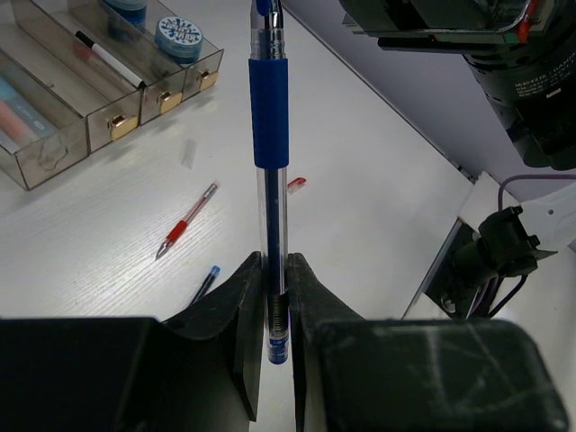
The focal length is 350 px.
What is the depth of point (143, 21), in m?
0.525
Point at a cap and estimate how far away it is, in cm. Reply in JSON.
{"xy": [178, 38], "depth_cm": 48.3}
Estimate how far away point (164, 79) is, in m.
0.441
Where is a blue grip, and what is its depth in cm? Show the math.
Pixel: (268, 74)
Edges: (268, 60), (270, 168)
Span in the image = √((270 - 268)² + (168 - 60)²) = 108 px
Physical span ≈ 2.8 cm
Distance = focal length × physical span / span in the image = 350 × 2.8 / 108 = 9.1 cm
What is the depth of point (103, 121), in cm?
39.7
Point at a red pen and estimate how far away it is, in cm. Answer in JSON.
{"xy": [181, 227], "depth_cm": 42.1}
